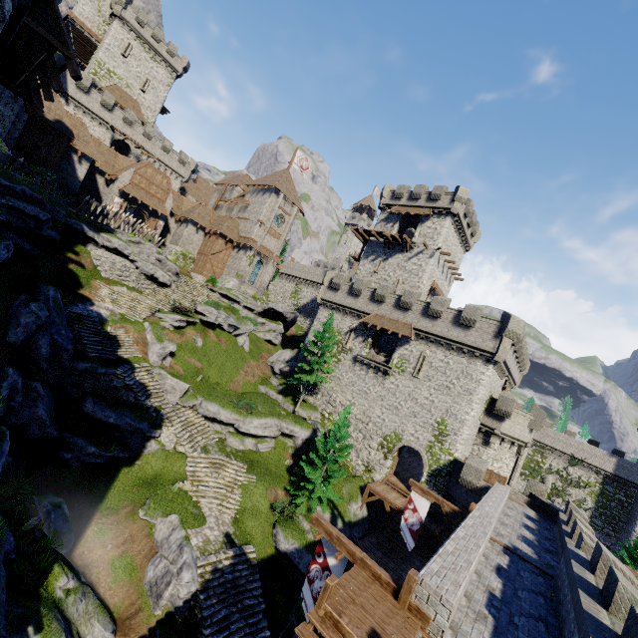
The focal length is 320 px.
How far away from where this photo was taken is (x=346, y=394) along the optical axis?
33.5 metres

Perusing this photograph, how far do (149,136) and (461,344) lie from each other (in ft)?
176

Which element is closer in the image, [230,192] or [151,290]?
[151,290]

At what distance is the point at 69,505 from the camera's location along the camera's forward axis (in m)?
17.5

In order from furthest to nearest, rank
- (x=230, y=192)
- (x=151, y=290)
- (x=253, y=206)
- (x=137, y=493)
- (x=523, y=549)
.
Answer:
(x=230, y=192), (x=253, y=206), (x=151, y=290), (x=137, y=493), (x=523, y=549)

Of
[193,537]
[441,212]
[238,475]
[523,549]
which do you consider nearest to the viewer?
[523,549]

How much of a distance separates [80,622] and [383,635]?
13.2 metres

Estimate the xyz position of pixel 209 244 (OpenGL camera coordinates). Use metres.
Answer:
(-15.13, 10.29, -44.22)

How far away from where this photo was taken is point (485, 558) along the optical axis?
13.4m

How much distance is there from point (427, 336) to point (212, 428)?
20.8 m

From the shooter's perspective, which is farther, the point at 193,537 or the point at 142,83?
the point at 142,83

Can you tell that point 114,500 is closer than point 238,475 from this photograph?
Yes

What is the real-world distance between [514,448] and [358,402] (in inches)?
586

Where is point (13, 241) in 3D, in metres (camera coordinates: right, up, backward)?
(-20.11, 5.09, -21.00)

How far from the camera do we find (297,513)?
73.9 ft

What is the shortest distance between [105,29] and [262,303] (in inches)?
1888

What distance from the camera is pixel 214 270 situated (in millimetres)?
44844

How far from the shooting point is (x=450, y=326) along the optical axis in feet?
95.9

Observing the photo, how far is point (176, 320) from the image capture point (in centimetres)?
3014

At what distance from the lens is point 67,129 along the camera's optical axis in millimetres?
29406

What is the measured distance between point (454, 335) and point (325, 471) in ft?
52.9

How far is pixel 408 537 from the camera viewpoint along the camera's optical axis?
17.2m

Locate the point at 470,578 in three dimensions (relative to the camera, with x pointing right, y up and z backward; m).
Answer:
(5.02, -8.62, -10.59)
